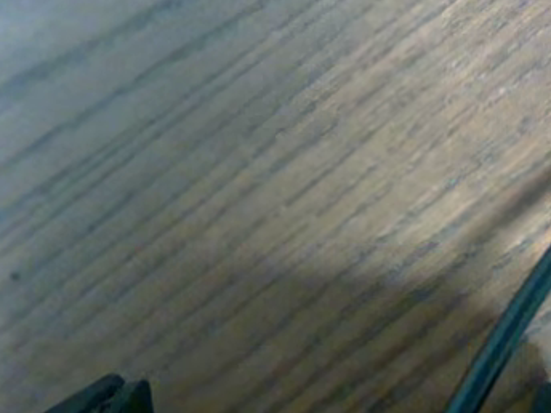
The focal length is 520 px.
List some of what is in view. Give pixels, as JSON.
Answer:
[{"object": "black cable", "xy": [543, 268]}]

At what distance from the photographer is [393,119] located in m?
0.12

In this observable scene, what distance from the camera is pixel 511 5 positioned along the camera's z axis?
0.12 metres

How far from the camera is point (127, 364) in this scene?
0.11 metres

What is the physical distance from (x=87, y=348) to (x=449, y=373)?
0.08 m

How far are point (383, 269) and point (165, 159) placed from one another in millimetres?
57

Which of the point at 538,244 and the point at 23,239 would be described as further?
the point at 23,239

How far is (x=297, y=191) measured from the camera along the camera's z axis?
0.12 m

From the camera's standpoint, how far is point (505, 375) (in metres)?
0.10

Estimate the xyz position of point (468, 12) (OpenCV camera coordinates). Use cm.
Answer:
(4.7, -4.7, 12.2)

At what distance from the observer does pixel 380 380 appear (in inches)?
4.02

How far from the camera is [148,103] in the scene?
132 millimetres

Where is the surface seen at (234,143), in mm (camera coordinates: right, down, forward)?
(-9, -15, 124)

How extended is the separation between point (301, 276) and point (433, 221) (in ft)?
0.10

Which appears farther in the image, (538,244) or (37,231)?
(37,231)

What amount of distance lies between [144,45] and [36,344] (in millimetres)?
75

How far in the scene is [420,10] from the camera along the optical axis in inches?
4.91
